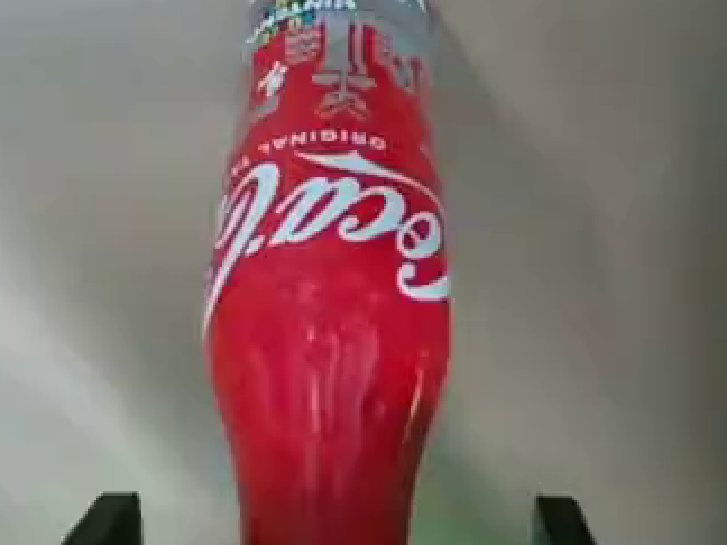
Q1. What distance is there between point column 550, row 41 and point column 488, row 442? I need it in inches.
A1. Straight line: 9.2 in.

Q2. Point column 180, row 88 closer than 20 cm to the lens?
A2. No.

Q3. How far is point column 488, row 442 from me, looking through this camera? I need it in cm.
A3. It's about 43.1 cm away.

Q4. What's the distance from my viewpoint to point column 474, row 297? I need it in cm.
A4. Looks like 34.4 cm.

